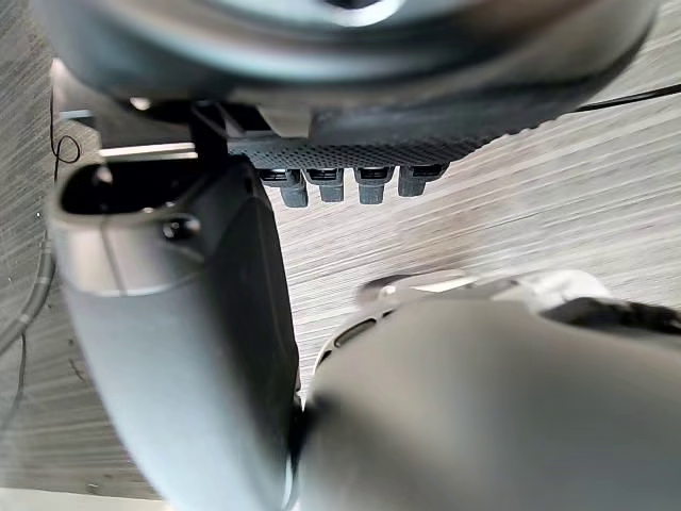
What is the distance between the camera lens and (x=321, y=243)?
718mm

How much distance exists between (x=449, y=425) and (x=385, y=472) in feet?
0.054

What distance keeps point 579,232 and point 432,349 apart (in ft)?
1.889

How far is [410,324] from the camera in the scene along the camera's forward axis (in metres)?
0.101

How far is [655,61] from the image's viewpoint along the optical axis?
45.9 centimetres

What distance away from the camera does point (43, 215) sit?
3.467ft

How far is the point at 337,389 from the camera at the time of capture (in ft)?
0.274

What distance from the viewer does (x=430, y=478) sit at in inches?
2.46

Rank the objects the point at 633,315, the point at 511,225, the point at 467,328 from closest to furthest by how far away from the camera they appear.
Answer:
the point at 467,328 → the point at 633,315 → the point at 511,225

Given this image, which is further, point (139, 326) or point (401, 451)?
point (401, 451)

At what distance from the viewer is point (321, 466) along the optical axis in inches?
2.84

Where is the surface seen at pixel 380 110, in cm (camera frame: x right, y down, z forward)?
(0.6, -2.5, 5.4)

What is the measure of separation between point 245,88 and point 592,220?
634 millimetres

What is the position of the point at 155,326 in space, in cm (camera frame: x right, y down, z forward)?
(-2.8, 1.0, 4.7)

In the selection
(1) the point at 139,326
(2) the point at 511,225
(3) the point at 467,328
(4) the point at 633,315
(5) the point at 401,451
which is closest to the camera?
(1) the point at 139,326

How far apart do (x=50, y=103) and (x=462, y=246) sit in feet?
4.325

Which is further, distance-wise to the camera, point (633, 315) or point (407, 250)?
point (407, 250)

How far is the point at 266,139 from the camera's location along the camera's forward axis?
7.2 cm

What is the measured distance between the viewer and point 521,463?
0.060 m

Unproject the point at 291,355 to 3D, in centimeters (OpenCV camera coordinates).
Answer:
(-1.4, 2.4, 7.9)

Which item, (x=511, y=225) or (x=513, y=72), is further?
(x=511, y=225)

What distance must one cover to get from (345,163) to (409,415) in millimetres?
66

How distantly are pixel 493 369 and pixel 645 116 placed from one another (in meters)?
0.626
